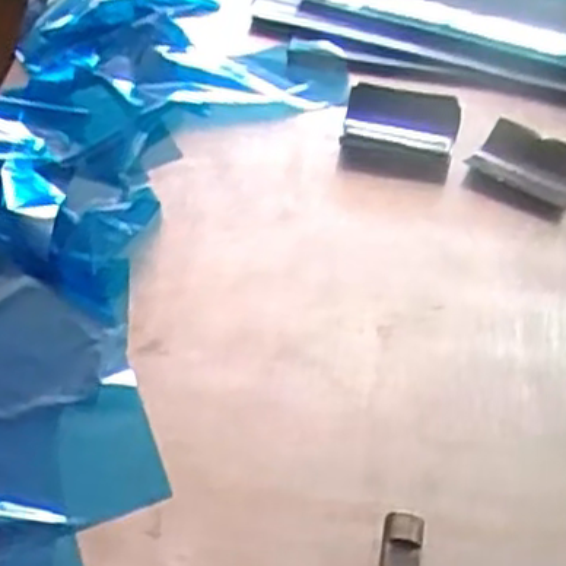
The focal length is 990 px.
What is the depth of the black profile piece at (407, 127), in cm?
56.7
